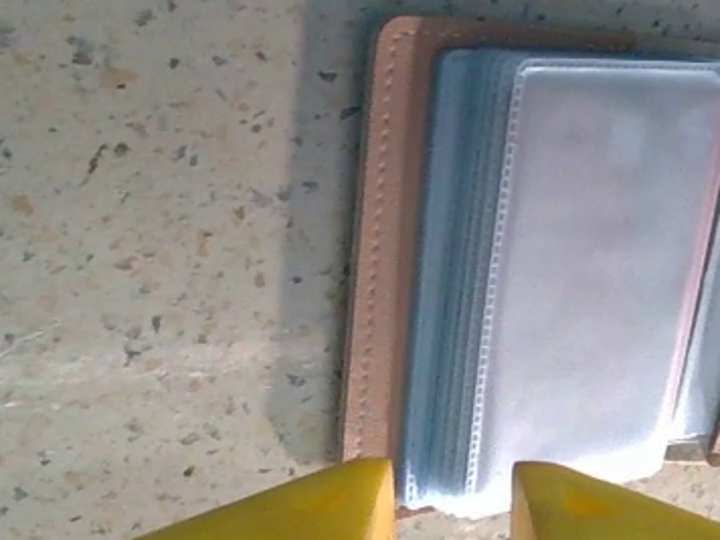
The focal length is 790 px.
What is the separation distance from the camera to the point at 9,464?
0.143 metres

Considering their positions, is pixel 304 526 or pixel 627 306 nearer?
pixel 304 526

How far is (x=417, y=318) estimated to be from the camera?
15.2 cm

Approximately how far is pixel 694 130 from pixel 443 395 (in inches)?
2.89

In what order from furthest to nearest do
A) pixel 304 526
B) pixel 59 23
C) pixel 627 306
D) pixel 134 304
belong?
1. pixel 627 306
2. pixel 134 304
3. pixel 59 23
4. pixel 304 526

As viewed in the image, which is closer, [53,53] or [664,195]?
[53,53]

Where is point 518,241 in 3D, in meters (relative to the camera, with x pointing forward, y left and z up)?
(0.146, -0.030, 0.005)

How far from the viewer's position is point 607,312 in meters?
0.162

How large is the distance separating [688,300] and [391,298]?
69 millimetres

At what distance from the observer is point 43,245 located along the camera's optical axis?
0.430 feet

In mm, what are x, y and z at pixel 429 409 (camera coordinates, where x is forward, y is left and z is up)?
(160, -14, -28)

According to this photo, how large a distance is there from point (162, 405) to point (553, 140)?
0.086 m

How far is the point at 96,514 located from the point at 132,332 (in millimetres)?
37

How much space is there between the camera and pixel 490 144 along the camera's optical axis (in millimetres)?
137

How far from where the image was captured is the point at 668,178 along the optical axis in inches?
6.07

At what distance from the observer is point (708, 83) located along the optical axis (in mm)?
149

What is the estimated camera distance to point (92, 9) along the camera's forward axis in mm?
120

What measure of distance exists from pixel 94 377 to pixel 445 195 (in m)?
0.069

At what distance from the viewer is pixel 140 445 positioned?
0.495 feet

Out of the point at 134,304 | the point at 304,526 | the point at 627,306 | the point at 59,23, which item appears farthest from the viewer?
the point at 627,306

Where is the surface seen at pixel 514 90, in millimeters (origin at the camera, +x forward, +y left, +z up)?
(133, -27, 31)

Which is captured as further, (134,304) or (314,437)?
(314,437)

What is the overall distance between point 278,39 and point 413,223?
41 millimetres
